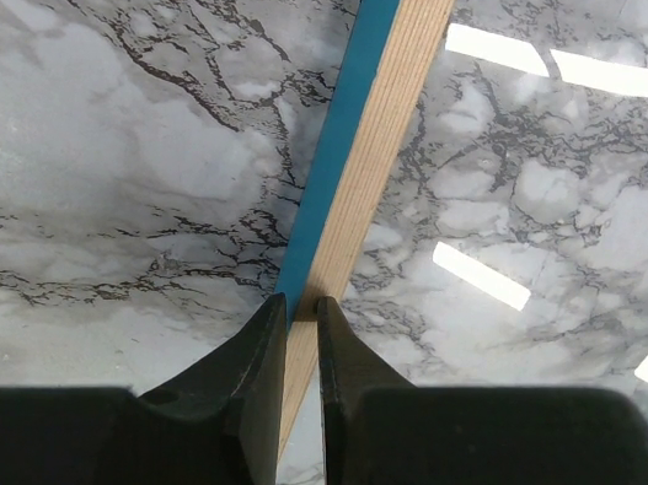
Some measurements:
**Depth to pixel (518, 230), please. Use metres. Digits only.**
0.193

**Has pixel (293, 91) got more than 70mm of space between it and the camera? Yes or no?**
yes

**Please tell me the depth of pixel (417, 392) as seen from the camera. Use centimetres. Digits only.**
3.4

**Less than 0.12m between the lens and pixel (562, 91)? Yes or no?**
no

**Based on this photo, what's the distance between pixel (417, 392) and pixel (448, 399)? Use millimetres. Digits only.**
2

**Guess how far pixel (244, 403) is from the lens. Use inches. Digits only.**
2.9

